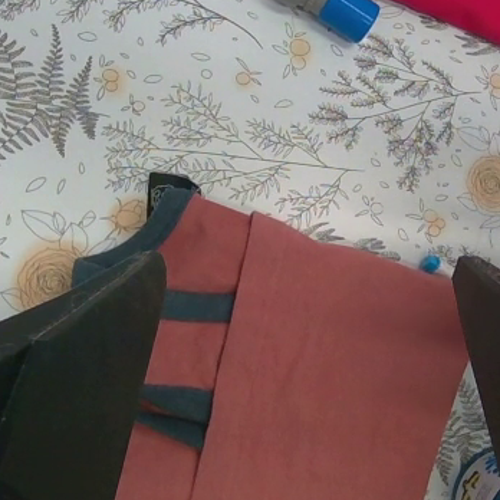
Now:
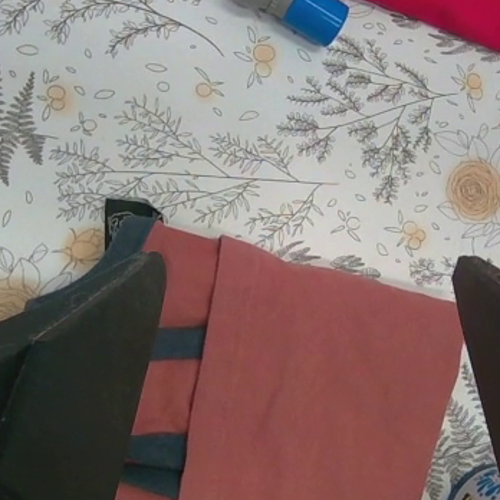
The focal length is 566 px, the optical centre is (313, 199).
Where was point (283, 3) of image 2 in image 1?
[319, 1]
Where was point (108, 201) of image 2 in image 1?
[152, 175]
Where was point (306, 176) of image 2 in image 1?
[334, 162]
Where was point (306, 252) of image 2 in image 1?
[331, 232]
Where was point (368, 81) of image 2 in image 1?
[396, 76]
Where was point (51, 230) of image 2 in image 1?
[99, 199]
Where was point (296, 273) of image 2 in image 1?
[321, 251]
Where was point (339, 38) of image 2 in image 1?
[370, 35]
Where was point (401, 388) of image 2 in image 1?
[415, 364]
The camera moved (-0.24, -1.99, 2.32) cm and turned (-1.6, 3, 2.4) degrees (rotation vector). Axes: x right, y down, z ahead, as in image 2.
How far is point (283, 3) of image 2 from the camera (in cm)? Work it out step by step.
In image 1: (319, 1)
Lens distortion: small
Without the rotation = (319, 1) rotated by (1.6, -3, -2.4) degrees = (281, -17)
Disparity in y = -17 - 3 = -20 px
Pixels from centre = -17 - 199 = -216 px
Depth = (focal length * move down - pixels from centre * move ahead) / disparity = (566 * (-1.99) - (-216) * 2.32) / (-20) = (-1126.34 - (-501.12)) / (-20) = -625.22 / (-20) = 31.3 cm
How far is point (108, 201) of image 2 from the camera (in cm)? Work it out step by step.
In image 1: (152, 175)
Lens distortion: small
Without the rotation = (152, 175) rotated by (1.6, -3, -2.4) degrees = (118, 166)
Disparity in y = 166 - 201 = -35 px
Pixels from centre = 166 - 199 = -33 px
Depth = (focal length * move down - pixels from centre * move ahead) / disparity = (566 * (-1.99) - (-33) * 2.32) / (-35) = (-1126.34 - (-76.56)) / (-35) = -1049.78 / (-35) = 30.0 cm
